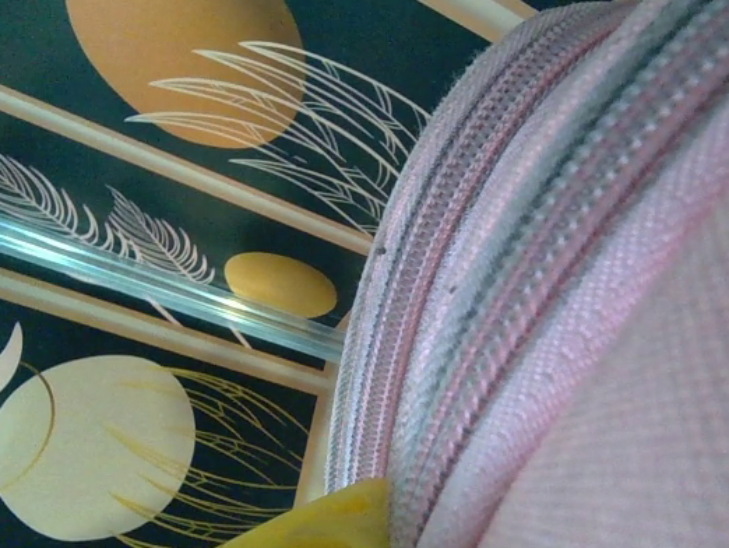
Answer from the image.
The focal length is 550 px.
Prompt: Pick the farther one: pixel 200,225 or pixel 370,92. Reply in plain English.
Response: The more distant is pixel 200,225.

Prompt: Can you tell how far pixel 377,151 is from the camera? Give it in centimeters. Reply in plain English.
Response: The depth is 62.0 centimeters.

Prompt: Give the depth of pixel 341,545 relative to the camera. Give it in centimeters. Reply in plain English.
Response: The depth is 6.9 centimeters.

Prompt: From where this photo was taken, how far away is pixel 303,90? Give it in centimeters. Reply in plain English.
Response: Depth: 57.3 centimeters.

Prompt: what is the distance from camera to pixel 10,227 minus the distance to pixel 345,157
Give it in centimeters. Reply in plain English.
Response: 19.4 centimeters farther.

